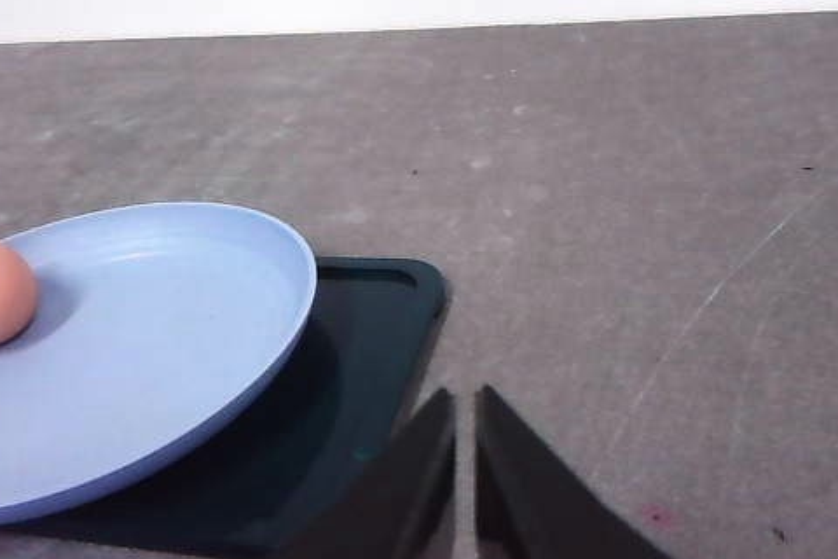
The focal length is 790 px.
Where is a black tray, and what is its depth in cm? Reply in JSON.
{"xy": [240, 495], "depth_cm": 27.2}
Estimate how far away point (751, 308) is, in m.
0.341
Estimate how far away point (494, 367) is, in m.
0.322
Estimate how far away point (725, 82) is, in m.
0.555
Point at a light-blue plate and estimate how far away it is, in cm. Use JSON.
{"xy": [173, 310], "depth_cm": 36.0}
